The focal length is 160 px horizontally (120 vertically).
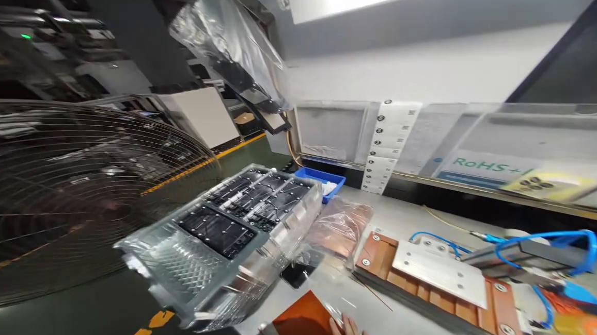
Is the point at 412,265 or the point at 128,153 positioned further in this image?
the point at 128,153

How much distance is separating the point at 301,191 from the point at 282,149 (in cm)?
40.8

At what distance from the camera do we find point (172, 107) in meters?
1.88

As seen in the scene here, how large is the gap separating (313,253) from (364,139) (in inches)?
20.46

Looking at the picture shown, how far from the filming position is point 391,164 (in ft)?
1.85

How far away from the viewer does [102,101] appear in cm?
192.7

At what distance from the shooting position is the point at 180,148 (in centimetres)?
213.8

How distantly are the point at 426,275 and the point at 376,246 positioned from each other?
0.396ft

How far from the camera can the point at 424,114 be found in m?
0.42

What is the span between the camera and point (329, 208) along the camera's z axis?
630mm

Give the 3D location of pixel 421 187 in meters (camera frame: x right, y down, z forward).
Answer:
(1.064, 0.231, 1.400)

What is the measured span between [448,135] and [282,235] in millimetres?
549

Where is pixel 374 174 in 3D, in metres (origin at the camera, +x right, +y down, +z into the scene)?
(0.299, 0.039, 0.638)

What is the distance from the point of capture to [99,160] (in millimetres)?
1851

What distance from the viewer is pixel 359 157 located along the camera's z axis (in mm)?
622

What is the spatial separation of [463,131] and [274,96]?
1.561 ft

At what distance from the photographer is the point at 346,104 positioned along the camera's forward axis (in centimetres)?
49.5

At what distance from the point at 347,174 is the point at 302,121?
169.0 cm

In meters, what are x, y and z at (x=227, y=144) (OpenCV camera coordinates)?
(-1.175, -0.493, 2.738)
